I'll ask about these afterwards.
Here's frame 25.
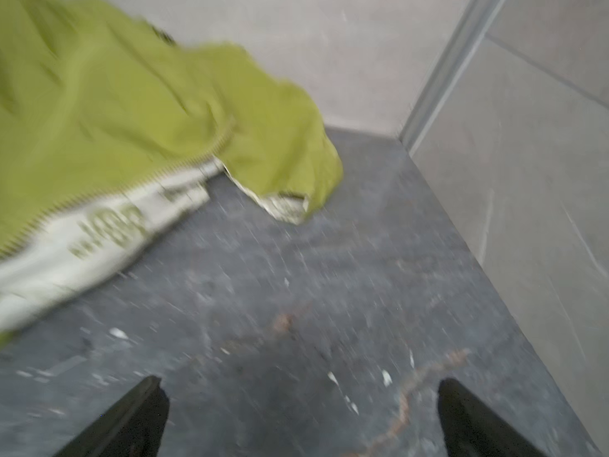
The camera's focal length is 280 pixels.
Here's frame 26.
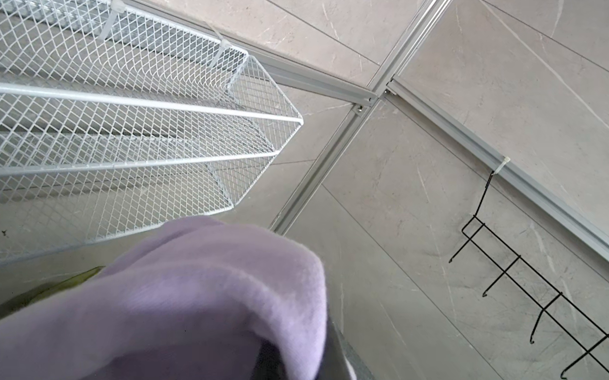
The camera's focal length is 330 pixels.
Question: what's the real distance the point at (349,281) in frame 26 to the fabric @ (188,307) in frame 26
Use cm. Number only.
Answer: 78.0

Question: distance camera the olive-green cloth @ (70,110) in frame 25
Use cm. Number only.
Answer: 22.7

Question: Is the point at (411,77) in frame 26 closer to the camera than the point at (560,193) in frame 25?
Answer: no

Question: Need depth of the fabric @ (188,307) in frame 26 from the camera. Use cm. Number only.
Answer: 8.2

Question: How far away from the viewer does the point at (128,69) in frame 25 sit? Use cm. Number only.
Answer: 25.6

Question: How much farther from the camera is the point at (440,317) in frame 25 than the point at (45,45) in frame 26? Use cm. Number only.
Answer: 6.2

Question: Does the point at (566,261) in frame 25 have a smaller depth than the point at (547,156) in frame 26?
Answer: yes

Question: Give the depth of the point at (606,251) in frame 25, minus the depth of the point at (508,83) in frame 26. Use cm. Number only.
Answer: -30.9

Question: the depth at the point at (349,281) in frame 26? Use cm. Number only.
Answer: 83.0

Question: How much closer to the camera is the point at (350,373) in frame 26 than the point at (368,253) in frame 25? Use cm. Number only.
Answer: 23.7

